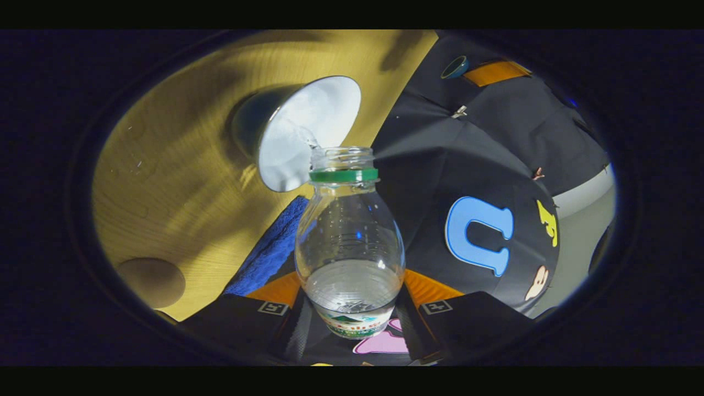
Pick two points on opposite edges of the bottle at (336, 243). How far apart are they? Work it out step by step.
True size ≈ 6.0 cm
Opposite edges: (295, 245), (402, 240)
Apparent size = √((402 - 295)² + (245 - 240)²) = 107 px
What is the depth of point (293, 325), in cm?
6.6
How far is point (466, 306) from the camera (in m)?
0.064
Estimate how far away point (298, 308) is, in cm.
8.3
